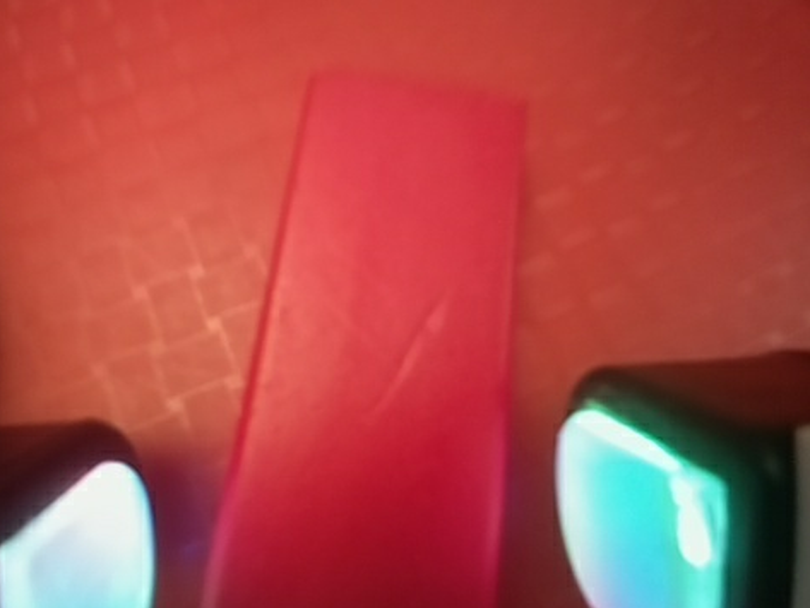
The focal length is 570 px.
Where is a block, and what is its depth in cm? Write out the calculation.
Position in the image: (391, 382)
Edges: (254, 362), (509, 382)
Apparent span = sqrt((509 - 254)**2 + (382 - 362)**2) = 256 px
Real span ~ 3.3 cm
Distance from the camera = focal length * real span / apparent span = 570 * 3.3 / 256 = 7.3 cm
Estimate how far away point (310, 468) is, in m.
0.07
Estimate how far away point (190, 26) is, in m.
0.10
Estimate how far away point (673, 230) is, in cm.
9.2
